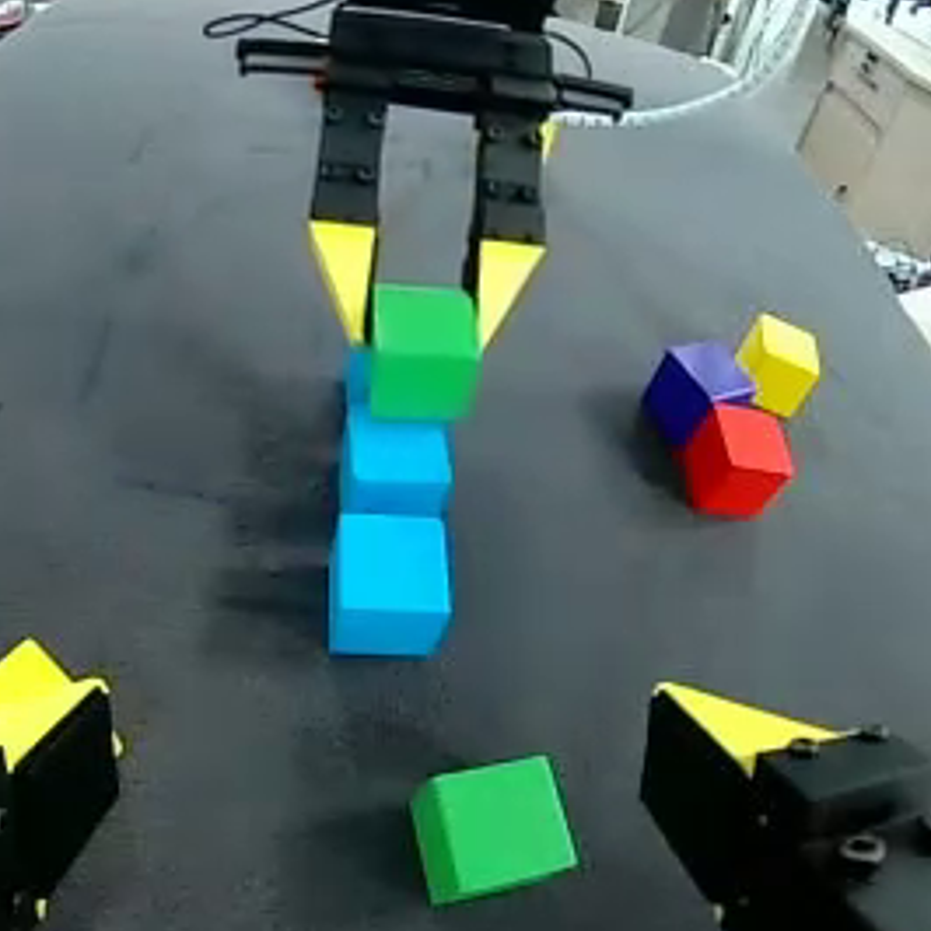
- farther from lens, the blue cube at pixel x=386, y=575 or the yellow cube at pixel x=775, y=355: The yellow cube.
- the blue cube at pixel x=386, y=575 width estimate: 3.1 centimetres.
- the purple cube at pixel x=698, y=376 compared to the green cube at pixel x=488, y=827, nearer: The green cube.
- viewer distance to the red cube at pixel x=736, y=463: 24.1 centimetres.
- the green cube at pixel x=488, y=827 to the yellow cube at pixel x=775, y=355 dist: 23.7 centimetres.
